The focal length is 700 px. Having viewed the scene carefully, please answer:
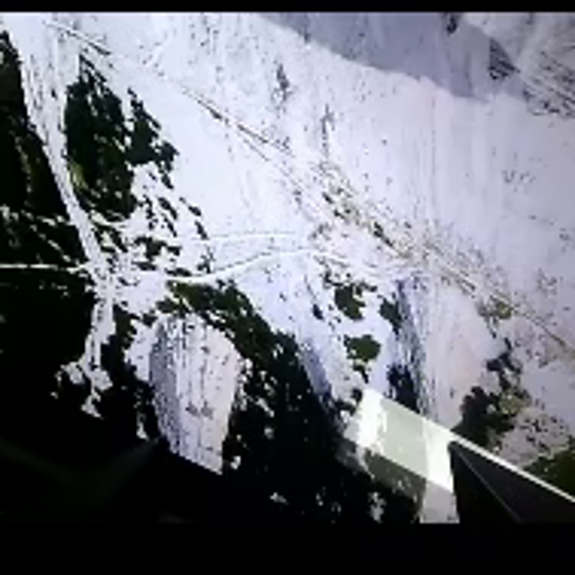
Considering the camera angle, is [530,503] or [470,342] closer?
[530,503]

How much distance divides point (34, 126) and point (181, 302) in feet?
0.511

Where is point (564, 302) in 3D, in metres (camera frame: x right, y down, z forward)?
(0.226, 0.013, 0.580)

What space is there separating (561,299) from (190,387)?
309mm

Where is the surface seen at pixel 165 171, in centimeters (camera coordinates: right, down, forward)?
(-8.6, -8.2, 49.2)

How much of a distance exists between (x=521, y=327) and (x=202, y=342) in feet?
0.852

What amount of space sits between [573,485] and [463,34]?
0.377 m

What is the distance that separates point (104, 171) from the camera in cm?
48.1

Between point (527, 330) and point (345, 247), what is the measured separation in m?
0.170

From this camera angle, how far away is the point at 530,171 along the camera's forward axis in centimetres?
56.1

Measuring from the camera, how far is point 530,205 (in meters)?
0.564

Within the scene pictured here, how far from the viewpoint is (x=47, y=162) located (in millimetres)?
472

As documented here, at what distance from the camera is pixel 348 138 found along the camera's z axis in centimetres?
52.2

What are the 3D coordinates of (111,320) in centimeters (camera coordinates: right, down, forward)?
(-12.6, 2.4, 49.2)

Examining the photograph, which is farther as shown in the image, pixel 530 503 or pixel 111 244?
pixel 111 244

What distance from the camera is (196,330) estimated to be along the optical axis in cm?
50.7

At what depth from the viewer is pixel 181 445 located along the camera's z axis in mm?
513

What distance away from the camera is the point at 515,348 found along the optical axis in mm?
572

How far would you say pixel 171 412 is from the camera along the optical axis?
50.8 cm

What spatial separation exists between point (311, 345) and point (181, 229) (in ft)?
0.430
